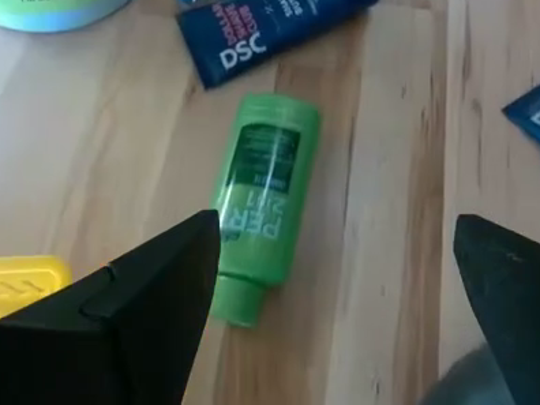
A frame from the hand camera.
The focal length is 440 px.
Prompt: For the bright green mini bottle @ (276,130), is its width over 1.6 cm? (yes/no)
Response: yes

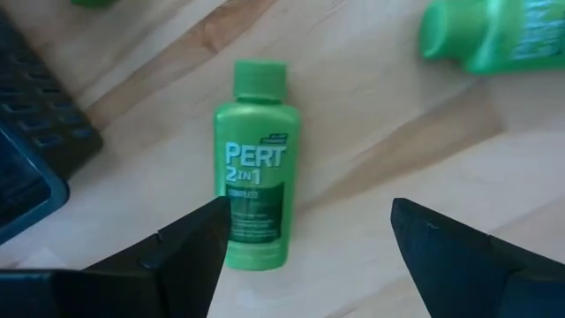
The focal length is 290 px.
Prompt: For the bottle @ (256,122), is its width over 1.6 cm? (yes/no)
Response: yes

